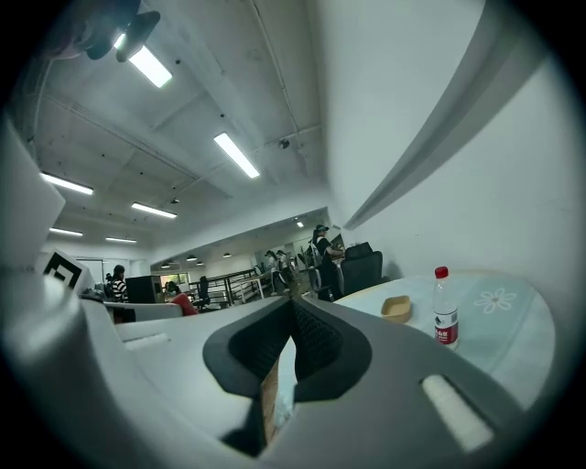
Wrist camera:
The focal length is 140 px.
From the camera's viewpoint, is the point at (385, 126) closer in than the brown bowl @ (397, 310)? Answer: no
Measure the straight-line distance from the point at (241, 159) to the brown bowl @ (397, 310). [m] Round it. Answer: 2.67m
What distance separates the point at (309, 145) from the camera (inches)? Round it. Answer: 101in
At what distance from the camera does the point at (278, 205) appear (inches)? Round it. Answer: 149in
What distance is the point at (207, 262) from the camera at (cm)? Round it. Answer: 547cm
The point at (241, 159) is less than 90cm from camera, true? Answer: no
